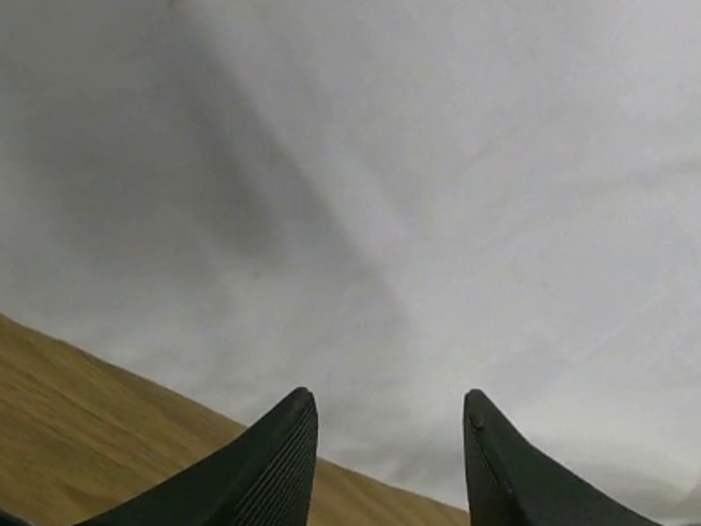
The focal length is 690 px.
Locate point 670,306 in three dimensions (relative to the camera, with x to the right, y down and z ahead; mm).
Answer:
(105, 14, 217)

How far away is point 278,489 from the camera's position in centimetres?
10.7

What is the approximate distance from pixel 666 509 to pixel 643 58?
0.227m

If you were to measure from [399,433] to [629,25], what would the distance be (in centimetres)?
13.5

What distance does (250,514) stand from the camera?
0.298ft

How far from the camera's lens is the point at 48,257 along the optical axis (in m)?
0.156

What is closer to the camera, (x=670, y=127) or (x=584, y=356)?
(x=670, y=127)

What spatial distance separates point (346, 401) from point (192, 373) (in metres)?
0.047

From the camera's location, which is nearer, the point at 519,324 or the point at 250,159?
the point at 250,159

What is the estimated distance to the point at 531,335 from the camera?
8.19 inches

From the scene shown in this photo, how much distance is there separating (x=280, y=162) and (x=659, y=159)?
102mm

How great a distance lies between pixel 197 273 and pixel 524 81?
0.088m

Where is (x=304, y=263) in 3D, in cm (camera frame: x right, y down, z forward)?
(-1.1, 0.0, 17.2)

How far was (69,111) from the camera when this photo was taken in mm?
140

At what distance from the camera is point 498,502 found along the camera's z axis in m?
0.085

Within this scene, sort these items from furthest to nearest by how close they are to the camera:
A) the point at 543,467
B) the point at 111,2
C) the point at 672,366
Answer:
the point at 672,366 → the point at 111,2 → the point at 543,467

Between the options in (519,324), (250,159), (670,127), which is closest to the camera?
(250,159)

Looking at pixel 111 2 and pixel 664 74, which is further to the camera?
pixel 664 74

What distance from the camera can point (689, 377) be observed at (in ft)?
0.795

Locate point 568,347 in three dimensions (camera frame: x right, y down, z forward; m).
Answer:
(0.070, 0.027, 0.215)

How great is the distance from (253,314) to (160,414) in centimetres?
4.1

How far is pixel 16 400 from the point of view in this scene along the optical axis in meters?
0.175

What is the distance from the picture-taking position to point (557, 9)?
0.151 meters
